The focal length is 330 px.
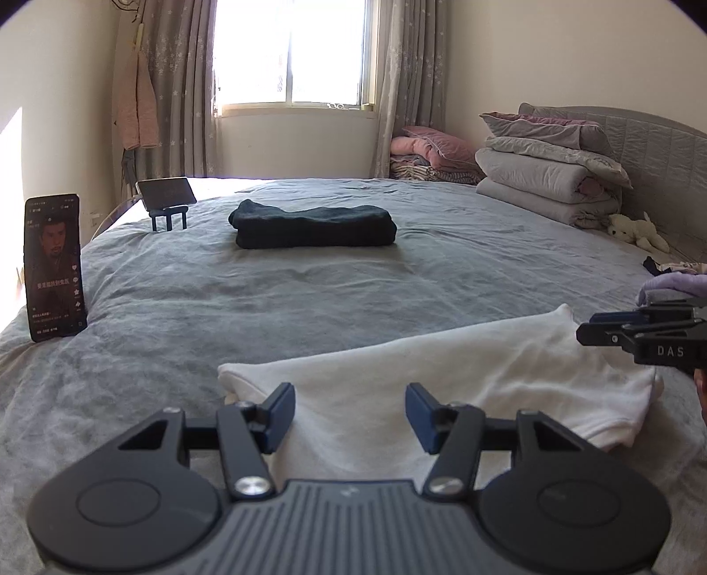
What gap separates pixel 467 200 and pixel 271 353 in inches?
45.75

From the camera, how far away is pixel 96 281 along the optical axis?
0.366 m

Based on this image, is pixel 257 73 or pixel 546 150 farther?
pixel 257 73

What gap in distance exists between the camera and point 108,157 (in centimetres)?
166.7

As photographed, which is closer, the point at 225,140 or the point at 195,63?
the point at 195,63

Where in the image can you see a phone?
(55, 267)

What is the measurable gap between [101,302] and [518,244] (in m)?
0.765

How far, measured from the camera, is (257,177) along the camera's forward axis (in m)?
2.277

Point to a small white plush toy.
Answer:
(636, 232)

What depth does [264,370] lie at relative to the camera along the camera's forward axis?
0.203 meters

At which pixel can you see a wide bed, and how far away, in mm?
(442, 274), 453 mm

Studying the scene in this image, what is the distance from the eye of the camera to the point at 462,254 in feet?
1.782

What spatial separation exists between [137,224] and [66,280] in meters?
0.450

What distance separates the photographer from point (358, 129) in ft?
7.722

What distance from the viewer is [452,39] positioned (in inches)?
81.31

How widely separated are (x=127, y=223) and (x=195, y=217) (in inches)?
7.22

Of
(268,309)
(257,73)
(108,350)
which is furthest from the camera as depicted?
(257,73)

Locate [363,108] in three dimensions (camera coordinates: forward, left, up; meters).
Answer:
(2.334, -0.123, 1.664)

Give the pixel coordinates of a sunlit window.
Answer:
(289, 51)

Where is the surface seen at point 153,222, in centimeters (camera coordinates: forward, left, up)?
(62.7, 43.4, 19.9)

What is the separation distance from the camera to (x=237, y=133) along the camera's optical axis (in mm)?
2067

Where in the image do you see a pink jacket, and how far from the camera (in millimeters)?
(137, 106), 1474 millimeters

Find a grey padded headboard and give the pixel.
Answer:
(654, 146)
